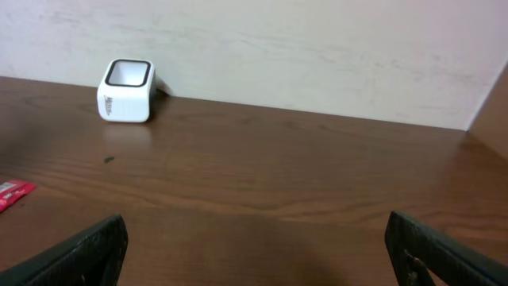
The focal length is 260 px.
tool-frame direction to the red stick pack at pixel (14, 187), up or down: Down.
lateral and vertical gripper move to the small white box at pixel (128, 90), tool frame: 22.1 centimeters to the left and 3.4 centimeters down.
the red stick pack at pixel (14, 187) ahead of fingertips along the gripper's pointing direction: 18.2 centimeters.
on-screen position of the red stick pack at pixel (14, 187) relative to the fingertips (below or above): Above.
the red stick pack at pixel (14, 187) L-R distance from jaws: 28.6 centimeters to the left.
